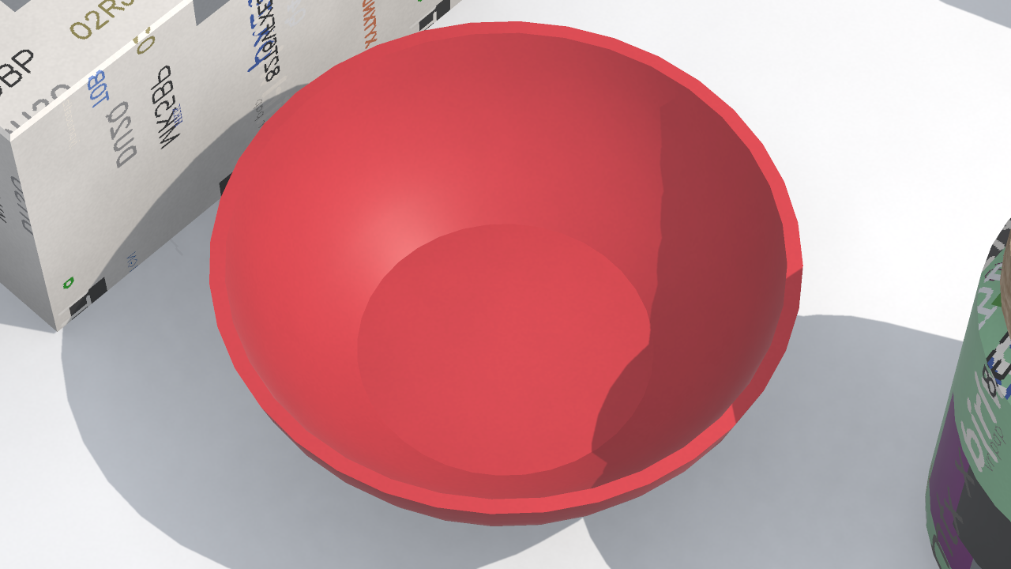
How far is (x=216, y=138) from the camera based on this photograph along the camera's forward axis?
558 mm

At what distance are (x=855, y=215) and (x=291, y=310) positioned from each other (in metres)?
0.120

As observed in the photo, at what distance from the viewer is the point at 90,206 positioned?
0.536m

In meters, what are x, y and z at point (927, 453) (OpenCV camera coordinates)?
(0.083, 0.033, 0.541)

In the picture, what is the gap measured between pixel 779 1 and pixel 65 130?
0.564 feet

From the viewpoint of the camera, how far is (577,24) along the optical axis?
1.970ft

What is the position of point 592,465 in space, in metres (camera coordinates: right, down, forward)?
(0.017, 0.035, 0.532)

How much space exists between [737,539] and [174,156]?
0.135m

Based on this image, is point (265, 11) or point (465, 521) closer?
point (465, 521)

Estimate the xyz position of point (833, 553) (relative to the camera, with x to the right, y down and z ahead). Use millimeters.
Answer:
(63, 52, 529)

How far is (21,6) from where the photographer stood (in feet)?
1.700

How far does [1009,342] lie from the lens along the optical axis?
0.463 meters

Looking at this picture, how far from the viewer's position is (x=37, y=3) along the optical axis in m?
0.519

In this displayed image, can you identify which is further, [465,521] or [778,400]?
[778,400]

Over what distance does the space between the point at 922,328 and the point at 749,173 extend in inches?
2.04

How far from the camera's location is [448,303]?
1.823 ft

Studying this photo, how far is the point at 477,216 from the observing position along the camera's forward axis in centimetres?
56.6

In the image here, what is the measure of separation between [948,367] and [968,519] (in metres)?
0.062

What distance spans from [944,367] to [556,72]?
9.8cm

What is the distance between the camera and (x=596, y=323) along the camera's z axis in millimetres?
553
